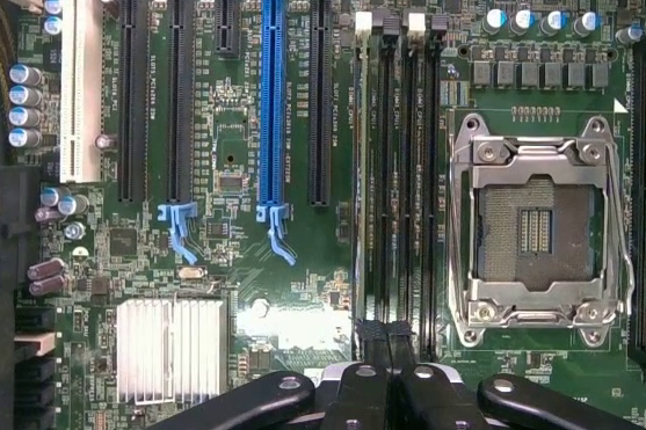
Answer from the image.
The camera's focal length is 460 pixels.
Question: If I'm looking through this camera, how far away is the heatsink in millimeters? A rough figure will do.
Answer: 193

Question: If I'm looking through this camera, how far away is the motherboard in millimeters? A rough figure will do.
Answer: 204

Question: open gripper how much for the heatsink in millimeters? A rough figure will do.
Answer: 46

